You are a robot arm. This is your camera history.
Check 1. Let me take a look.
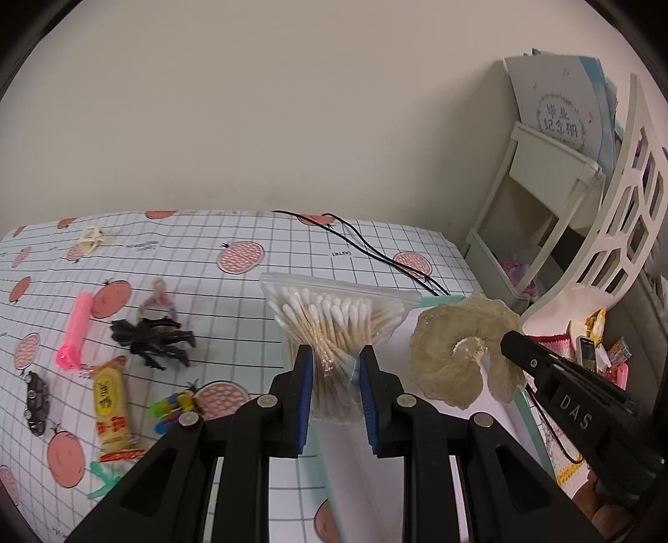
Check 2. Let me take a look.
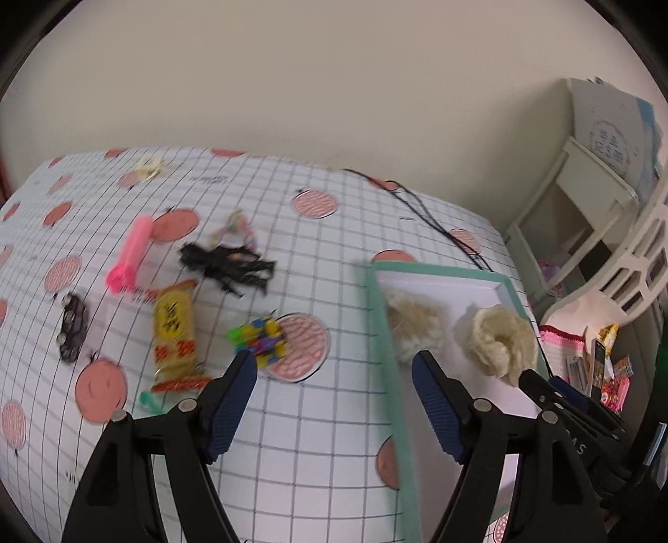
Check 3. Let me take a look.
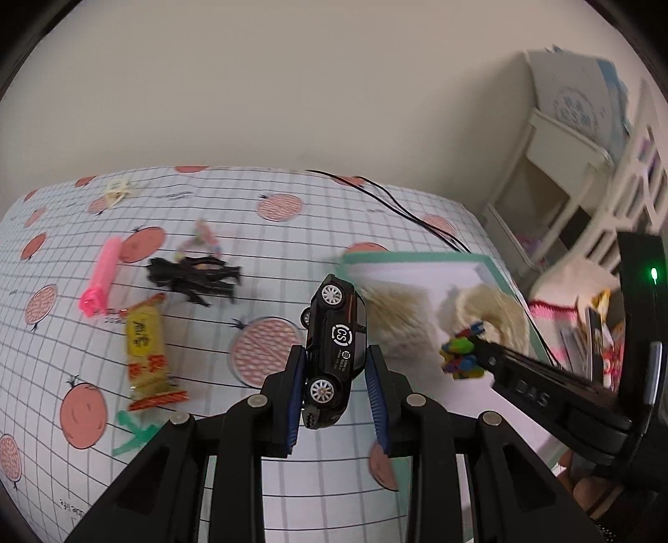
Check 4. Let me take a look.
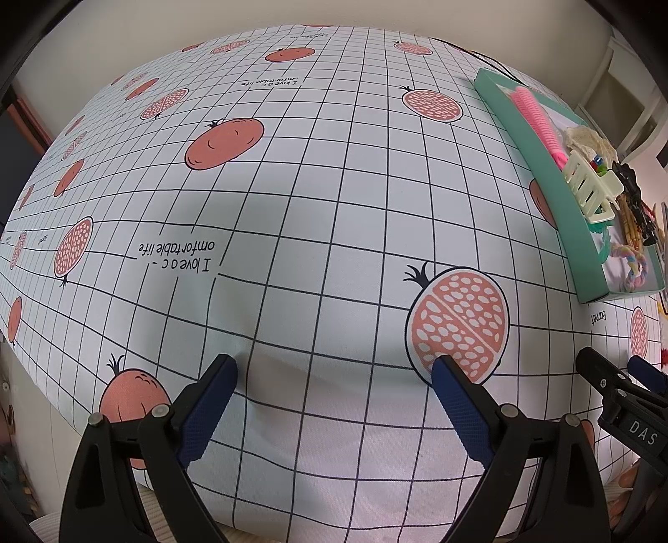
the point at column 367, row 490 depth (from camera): 10 cm
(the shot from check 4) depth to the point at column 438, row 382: 10 cm
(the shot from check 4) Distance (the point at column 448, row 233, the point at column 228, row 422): 16 cm
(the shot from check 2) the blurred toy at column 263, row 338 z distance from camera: 19 cm
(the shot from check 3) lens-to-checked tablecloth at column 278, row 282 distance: 26 cm
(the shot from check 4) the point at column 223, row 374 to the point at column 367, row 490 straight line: 9 cm
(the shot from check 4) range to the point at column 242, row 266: 13 cm
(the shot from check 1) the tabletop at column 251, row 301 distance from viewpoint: 29 cm
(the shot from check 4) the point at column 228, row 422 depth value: 11 cm
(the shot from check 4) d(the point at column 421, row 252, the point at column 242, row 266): 10 cm
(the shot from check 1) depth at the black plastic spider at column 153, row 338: 20 cm
